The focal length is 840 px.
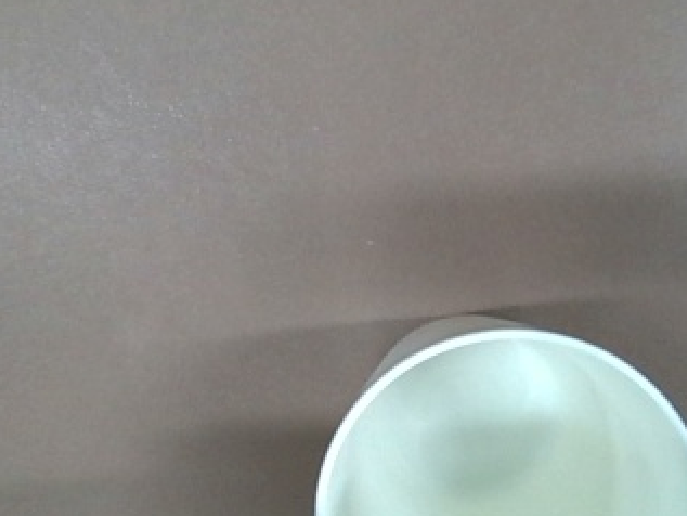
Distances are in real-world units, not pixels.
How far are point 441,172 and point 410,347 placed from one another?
0.066 m

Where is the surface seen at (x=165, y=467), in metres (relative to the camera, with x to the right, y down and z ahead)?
(-0.054, 0.063, 0.252)

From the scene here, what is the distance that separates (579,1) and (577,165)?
0.046 m

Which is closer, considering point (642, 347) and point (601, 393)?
point (601, 393)

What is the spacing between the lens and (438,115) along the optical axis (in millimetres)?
240

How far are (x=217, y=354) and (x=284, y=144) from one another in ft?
0.213

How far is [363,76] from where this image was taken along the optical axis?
0.240 meters

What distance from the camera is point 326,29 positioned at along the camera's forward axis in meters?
0.239

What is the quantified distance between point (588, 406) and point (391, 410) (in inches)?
2.20

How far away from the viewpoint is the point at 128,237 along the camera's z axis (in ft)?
0.807

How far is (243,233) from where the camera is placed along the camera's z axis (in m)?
0.245

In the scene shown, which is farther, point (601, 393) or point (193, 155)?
point (193, 155)

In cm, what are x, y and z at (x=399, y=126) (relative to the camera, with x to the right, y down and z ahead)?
(1.6, -3.7, 24.1)

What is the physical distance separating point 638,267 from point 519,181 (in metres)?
0.043

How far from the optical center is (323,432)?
0.819 feet

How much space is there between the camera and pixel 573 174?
24.1 centimetres

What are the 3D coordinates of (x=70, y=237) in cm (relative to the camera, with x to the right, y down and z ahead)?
(-8.1, -0.6, 24.7)

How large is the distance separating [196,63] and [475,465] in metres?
0.142

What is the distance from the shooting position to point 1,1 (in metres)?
0.241

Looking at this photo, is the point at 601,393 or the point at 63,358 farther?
the point at 63,358

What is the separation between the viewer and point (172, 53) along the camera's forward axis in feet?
0.791
